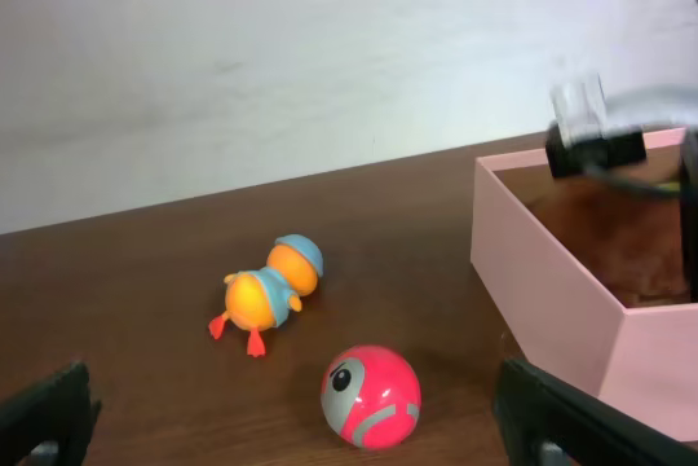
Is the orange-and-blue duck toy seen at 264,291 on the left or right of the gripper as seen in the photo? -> Left.
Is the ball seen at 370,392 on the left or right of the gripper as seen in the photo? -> Right.
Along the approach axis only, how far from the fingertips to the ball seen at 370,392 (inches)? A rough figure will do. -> About 4 in.
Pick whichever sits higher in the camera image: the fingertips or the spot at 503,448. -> The fingertips.
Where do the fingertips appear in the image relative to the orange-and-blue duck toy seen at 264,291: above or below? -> Below.
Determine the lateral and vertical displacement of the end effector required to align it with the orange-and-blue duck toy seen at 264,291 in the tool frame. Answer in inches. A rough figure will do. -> Left by 1 in, down by 5 in.
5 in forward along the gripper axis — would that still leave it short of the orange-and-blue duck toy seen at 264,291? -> Yes.
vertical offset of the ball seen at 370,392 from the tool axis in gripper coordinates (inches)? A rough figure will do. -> Down by 4 in.
